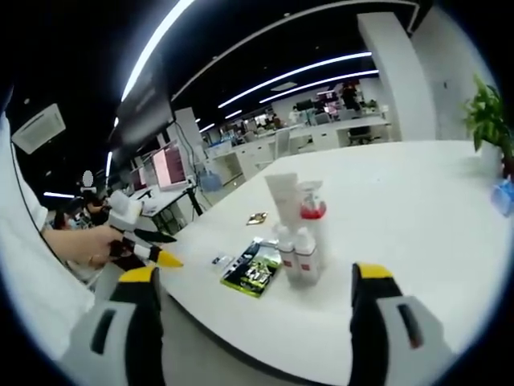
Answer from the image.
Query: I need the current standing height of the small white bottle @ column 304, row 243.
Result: Its top is 11.5 cm up.
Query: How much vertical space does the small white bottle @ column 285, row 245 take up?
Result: Its top is 11.9 cm up.
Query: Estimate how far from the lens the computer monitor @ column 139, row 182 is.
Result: Around 141.3 cm.
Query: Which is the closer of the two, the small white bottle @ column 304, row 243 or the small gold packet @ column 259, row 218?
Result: The small white bottle sits closer.
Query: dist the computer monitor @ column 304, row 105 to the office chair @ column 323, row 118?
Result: 119.7 cm or so.
